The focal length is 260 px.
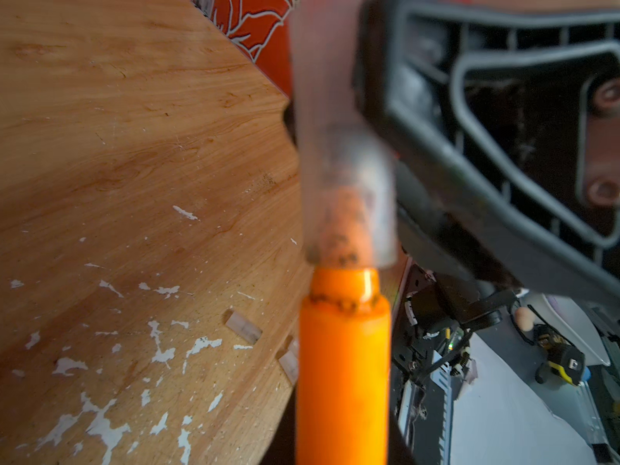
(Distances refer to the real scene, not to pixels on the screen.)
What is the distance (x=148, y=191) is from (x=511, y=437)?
0.602 m

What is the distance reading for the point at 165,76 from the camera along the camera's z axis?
42.6cm

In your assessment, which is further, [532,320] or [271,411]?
[532,320]

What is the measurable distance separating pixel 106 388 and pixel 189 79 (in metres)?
0.428

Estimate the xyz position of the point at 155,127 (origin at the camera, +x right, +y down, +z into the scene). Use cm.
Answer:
(-20.5, -13.2, 36.5)

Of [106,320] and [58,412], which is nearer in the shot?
[58,412]

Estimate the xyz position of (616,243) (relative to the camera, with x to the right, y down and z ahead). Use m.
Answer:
(0.067, 0.002, 0.051)

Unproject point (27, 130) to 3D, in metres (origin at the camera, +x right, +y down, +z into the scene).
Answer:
(-0.280, -0.095, 0.284)

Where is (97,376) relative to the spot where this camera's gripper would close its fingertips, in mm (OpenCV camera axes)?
(-166, 53, 120)

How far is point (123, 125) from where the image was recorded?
34.1cm

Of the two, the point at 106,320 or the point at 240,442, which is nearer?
the point at 240,442

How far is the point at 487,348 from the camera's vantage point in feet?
1.547

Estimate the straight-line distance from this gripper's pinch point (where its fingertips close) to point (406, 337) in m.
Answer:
0.326

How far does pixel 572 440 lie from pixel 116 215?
793 millimetres

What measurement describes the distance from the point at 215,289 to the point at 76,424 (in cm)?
12.8

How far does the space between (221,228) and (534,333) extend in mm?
727

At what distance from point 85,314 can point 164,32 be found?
1.578 ft

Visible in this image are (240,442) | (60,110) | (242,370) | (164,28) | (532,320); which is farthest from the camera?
(532,320)

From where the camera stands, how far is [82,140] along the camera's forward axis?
12.06 inches

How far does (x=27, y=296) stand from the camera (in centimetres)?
22.1

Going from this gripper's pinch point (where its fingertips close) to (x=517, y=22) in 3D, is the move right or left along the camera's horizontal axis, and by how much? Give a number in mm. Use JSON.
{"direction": "right", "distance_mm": 28}

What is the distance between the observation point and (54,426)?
19.3 centimetres

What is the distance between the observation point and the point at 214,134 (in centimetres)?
41.2

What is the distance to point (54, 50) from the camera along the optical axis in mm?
349

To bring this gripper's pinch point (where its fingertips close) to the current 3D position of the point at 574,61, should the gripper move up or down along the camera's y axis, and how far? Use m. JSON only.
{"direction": "up", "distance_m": 0.081}

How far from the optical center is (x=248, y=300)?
300mm

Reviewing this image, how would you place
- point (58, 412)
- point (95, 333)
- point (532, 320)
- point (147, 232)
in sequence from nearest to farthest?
point (58, 412) < point (95, 333) < point (147, 232) < point (532, 320)
